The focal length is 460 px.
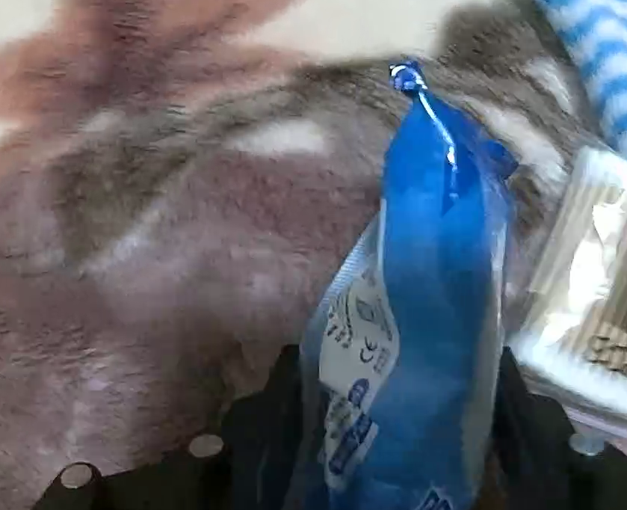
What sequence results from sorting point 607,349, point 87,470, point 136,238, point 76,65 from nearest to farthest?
point 87,470
point 607,349
point 136,238
point 76,65

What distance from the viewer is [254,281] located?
0.395 ft

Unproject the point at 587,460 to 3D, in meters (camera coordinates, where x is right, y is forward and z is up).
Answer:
(0.046, 0.065, -0.037)

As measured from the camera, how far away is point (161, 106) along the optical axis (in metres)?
0.133

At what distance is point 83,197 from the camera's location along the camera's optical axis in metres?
0.127

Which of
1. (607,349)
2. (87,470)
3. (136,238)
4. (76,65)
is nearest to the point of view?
(87,470)

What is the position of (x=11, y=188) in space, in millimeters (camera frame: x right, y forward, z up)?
(-104, 131, 21)

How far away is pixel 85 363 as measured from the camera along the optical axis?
12.1 centimetres

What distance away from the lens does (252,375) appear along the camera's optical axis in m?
0.120

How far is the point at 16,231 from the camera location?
128mm

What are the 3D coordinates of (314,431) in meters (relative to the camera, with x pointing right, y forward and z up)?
(-0.001, 0.096, -0.039)

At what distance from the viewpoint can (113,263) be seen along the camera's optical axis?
0.409ft

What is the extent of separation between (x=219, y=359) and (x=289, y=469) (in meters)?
0.042

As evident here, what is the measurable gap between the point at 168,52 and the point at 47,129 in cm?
5.1

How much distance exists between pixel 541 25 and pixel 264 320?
138 mm

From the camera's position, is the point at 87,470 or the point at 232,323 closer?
the point at 87,470

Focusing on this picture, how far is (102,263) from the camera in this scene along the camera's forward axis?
12.5 centimetres

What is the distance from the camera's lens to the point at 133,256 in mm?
124

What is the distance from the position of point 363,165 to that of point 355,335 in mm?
53

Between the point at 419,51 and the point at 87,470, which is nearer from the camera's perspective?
the point at 87,470

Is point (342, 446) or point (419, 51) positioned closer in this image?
point (342, 446)

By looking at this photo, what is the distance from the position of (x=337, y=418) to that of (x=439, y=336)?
0.090 ft

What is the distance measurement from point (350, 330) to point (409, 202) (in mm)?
27
